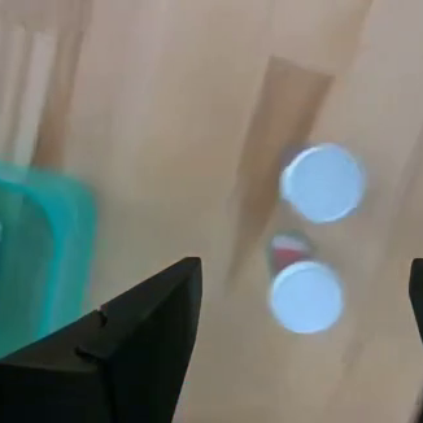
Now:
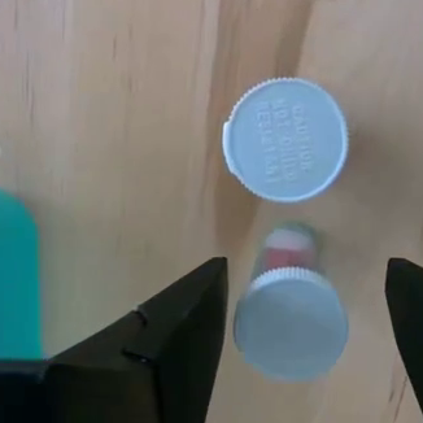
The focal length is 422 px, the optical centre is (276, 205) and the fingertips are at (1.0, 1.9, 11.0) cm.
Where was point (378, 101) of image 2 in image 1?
[364, 148]
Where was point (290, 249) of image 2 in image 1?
[293, 249]
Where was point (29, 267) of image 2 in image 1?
[86, 238]
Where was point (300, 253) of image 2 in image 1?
[300, 252]
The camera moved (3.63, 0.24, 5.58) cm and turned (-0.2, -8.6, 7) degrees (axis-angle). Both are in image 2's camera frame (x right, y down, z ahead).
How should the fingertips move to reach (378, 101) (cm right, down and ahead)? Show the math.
Same point in image 1: (364, 148)
Lens distortion: small
With the camera's turn undone = (364, 148) rotated by (0.2, 8.6, -7) degrees = (424, 129)
Parallax in x = 424 - 378 = 46 px
Pixels from centre = 424 - 276 = 148 px
Depth = (focal length * move right - pixels from centre * move ahead) / parallax = (422 * 3.63 - 148 * 5.58) / 46 = (1531.86 - 825.84) / 46 = 706.02 / 46 = 15.3 cm
Right of the camera = (x - centre x) * depth / focal length = (378 - 276) * 15.3 / 422 = 3.7 cm
Down from the camera = (y - centre y) * depth / focal length = (101 - 205) * 15.3 / 422 = -3.8 cm
Offset = (right, down, depth) - fingertips = (3.7, -3.8, 15.3) - (1.0, 1.9, 11.0) = (2.7, -5.7, 4.3) cm
Between the fingers? no
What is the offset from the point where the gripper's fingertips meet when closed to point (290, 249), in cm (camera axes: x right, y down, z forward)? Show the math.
Same point in image 1: (293, 249)
Lens distortion: small
With the camera's turn undone = (293, 249) rotated by (0.2, 8.6, -7) degrees = (362, 242)
Parallax in x = 362 - 290 = 72 px
Pixels from centre = 362 - 276 = 86 px
Depth = (focal length * move right - pixels from centre * move ahead) / parallax = (422 * 3.63 - 86 * 5.58) / 72 = (1531.86 - 479.88) / 72 = 1051.98 / 72 = 14.6 cm
Right of the camera = (x - centre x) * depth / focal length = (290 - 276) * 14.6 / 422 = 0.5 cm
Down from the camera = (y - centre y) * depth / focal length = (249 - 205) * 14.6 / 422 = 1.5 cm
Offset = (right, down, depth) - fingertips = (0.5, 1.5, 14.6) - (1.0, 1.9, 11.0) = (-0.5, -0.4, 3.6) cm
Between the fingers? no
